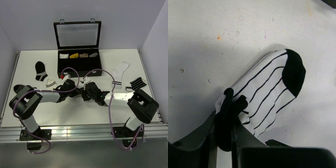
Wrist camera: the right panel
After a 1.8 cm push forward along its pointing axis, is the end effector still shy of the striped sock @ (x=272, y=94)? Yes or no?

Yes

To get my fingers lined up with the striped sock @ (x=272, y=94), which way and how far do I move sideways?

2.1 in to the right

